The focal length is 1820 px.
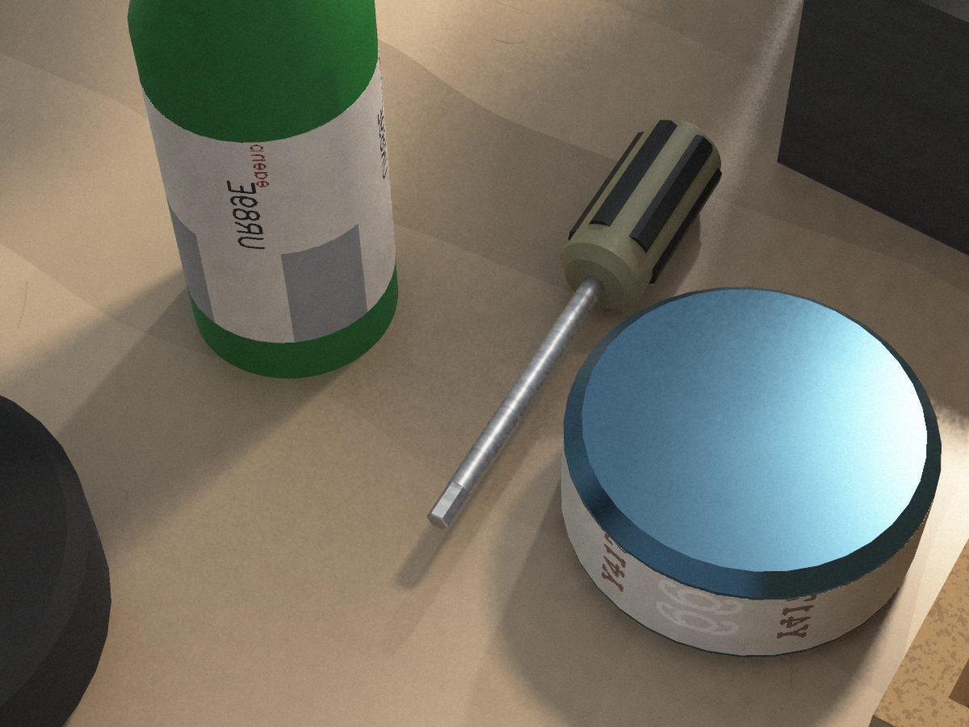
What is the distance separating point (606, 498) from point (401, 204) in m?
0.132

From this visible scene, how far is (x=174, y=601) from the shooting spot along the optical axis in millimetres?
423

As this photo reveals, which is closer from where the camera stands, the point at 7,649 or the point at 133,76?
the point at 7,649

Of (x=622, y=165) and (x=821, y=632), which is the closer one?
(x=821, y=632)

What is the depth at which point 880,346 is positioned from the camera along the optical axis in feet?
1.380

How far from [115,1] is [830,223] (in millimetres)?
223

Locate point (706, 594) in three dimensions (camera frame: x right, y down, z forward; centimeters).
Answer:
(4.7, 4.9, 38.9)

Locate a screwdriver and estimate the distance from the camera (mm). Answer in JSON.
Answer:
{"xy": [606, 266], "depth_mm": 455}

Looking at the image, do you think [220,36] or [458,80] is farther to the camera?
[458,80]

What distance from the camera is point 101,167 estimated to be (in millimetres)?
505

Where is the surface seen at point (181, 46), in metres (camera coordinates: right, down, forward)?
(-0.063, -0.066, 0.379)

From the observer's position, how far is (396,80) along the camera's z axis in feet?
1.720

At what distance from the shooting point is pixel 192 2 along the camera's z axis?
1.226 feet

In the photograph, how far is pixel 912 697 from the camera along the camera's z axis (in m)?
0.275

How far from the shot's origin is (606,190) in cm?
47.2

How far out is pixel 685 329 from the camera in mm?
425

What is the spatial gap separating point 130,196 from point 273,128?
12.1 centimetres

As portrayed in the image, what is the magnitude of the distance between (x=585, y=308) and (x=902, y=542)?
0.104 m
